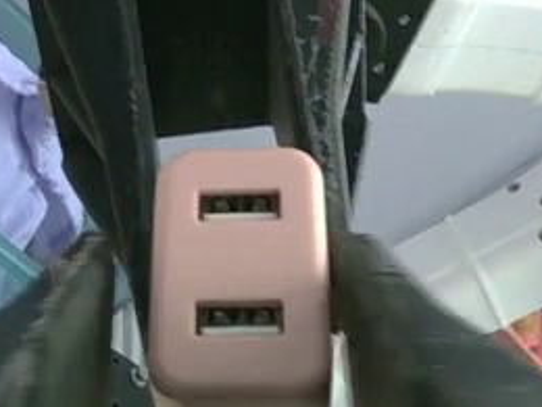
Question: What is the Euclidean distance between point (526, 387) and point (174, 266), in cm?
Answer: 5.8 centimetres

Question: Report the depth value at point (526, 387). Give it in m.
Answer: 0.085 metres

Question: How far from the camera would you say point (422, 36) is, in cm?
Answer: 32.4 centimetres

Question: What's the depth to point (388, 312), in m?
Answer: 0.108 metres

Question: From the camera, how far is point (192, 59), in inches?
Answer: 8.4 inches

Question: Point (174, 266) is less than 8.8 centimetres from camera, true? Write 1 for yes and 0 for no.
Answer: 0

